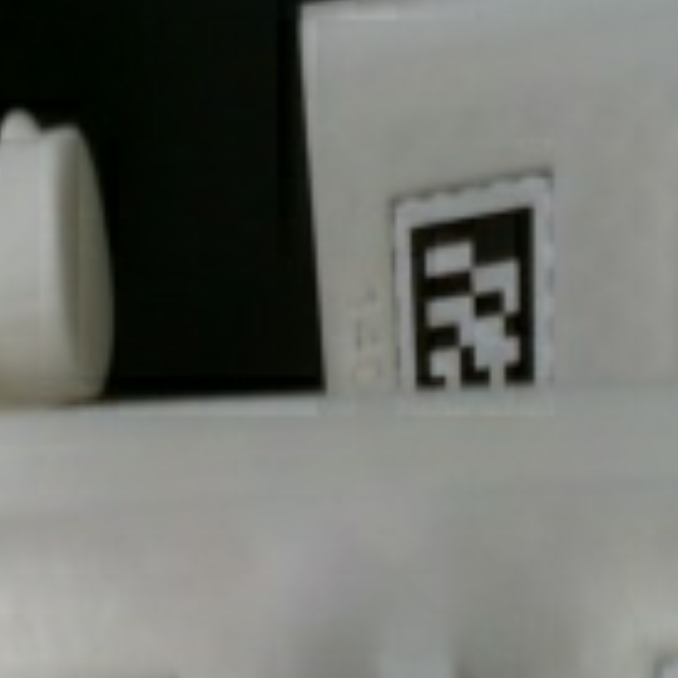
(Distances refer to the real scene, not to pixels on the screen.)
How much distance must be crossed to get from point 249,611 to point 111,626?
13mm

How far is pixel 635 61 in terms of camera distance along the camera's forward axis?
0.393 ft

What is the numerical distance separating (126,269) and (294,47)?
0.037 metres

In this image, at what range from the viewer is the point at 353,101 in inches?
4.77

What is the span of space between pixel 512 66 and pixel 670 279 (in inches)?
1.31

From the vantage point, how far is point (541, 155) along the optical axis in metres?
0.122

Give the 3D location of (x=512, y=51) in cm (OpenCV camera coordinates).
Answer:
(2.7, -2.5, 12.0)

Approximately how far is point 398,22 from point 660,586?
0.216 ft

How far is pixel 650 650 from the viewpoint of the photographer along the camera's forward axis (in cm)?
7.4

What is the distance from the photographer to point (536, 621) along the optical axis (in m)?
0.073

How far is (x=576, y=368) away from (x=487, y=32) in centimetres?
3.5

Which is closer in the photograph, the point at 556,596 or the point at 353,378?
the point at 556,596

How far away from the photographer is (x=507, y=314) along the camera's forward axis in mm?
127

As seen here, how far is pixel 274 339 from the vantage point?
0.460 ft

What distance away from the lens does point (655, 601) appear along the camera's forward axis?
7.3 centimetres

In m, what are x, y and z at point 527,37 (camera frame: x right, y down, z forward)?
(0.029, -0.026, 0.119)

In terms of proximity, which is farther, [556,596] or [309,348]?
[309,348]

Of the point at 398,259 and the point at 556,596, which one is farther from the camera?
the point at 398,259

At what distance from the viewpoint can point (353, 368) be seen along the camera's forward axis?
12.9 centimetres

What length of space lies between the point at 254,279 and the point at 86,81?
3.3cm

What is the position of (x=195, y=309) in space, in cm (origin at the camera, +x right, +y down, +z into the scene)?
(-2.5, -0.3, 13.9)
